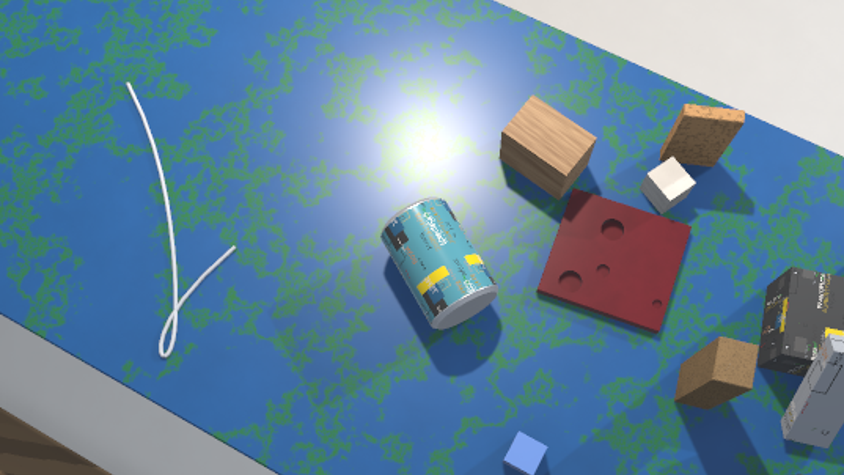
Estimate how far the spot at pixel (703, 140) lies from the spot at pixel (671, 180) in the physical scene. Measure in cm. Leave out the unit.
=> 4.8
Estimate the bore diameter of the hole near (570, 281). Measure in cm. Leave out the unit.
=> 2.3
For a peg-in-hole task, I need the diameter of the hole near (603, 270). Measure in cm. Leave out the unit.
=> 1.4
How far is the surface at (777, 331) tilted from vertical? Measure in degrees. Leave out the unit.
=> 1
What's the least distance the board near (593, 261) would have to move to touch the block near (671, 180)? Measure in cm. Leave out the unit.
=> 0.7
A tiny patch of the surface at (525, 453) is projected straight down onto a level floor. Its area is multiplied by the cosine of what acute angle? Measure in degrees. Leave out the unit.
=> 0
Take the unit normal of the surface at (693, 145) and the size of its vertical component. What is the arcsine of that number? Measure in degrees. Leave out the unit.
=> 0
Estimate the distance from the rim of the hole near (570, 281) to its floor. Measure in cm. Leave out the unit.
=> 0.7
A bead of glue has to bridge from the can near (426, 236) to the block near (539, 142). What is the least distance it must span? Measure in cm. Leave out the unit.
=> 8.6
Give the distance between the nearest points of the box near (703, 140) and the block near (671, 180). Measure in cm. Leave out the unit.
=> 1.1
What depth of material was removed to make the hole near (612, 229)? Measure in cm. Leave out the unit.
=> 1.0
